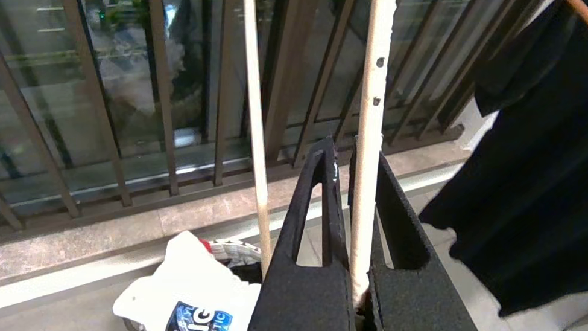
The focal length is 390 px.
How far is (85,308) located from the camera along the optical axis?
1241 millimetres

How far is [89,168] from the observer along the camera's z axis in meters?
0.97

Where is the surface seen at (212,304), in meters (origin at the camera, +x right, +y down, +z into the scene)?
(-0.195, 0.332, 0.945)

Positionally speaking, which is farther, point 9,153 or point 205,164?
point 205,164

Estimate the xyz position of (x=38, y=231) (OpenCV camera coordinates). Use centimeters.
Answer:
(-66.2, 17.0, 103.7)

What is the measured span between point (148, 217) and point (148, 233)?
48 millimetres

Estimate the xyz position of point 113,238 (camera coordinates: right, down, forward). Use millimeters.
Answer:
(-499, 202, 1101)

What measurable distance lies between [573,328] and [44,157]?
1860 mm

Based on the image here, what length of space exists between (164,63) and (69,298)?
0.89m

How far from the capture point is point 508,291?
0.85 m

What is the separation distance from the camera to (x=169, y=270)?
964mm

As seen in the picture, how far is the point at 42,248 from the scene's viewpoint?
1049 mm

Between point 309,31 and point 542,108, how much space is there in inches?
18.97

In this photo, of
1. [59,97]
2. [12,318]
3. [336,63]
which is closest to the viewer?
[59,97]

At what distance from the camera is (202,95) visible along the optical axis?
3.008 feet

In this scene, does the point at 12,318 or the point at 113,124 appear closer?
the point at 113,124

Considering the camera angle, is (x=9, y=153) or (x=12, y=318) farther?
(x=12, y=318)

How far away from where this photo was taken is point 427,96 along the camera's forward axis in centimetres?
131.0

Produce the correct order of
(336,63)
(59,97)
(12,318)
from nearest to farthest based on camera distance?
1. (59,97)
2. (336,63)
3. (12,318)

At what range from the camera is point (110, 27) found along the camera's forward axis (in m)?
0.69

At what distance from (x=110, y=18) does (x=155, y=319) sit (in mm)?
641

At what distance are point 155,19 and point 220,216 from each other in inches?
25.66

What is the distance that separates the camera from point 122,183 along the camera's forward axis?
104.2 centimetres
